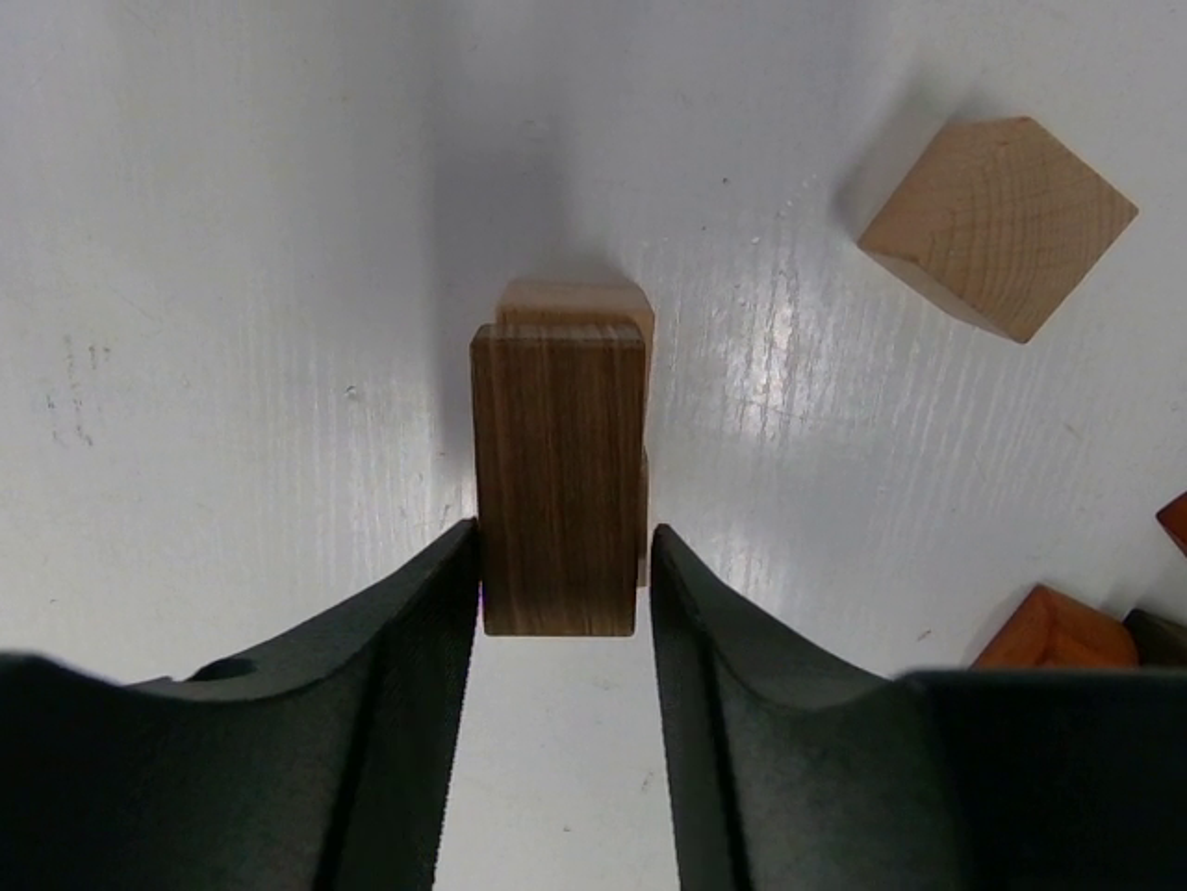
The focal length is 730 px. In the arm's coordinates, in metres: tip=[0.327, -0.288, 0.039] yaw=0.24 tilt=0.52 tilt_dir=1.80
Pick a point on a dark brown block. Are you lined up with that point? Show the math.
Dark brown block: at (559, 474)
Going straight down, the gripper lands at: (561, 536)
Gap right in the picture ~ -0.001 m
Gap up in the picture ~ 0.019 m
Picture right, in the arm's axes = (cos(yaw), sin(yaw)) = (cos(0.24), sin(0.24)) = (0.971, 0.238)
Picture up, in the arm's axes = (-sin(yaw), cos(yaw)) = (-0.238, 0.971)
Move = gap right * picture right + gap up * picture up = -0.001 * (0.971, 0.238) + 0.019 * (-0.238, 0.971) = (-0.005, 0.018) m
New position = tip + move = (0.327, -0.288) + (-0.005, 0.018) = (0.322, -0.270) m
Distance to move = sqrt((-0.005)**2 + 0.018**2) = 0.019 m
Lined up (within 0.02 m)? 0.019 < 0.02, so yes
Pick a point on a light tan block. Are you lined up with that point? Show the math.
Light tan block: at (577, 299)
Going straight down, the gripper lands at: (561, 536)
Gap right in the picture ~ 0.003 m
Gap up in the picture ~ 0.047 m
Picture right, in the arm's axes = (cos(yaw), sin(yaw)) = (cos(0.24), sin(0.24)) = (0.971, 0.238)
Picture up, in the arm's axes = (-sin(yaw), cos(yaw)) = (-0.238, 0.971)
Move = gap right * picture right + gap up * picture up = 0.003 * (0.971, 0.238) + 0.047 * (-0.238, 0.971) = (-0.008, 0.046) m
New position = tip + move = (0.327, -0.288) + (-0.008, 0.046) = (0.319, -0.242) m
Distance to move = sqrt((-0.008)**2 + 0.046**2) = 0.047 m
Lined up (within 0.02 m)? 0.047 >= 0.02, so no
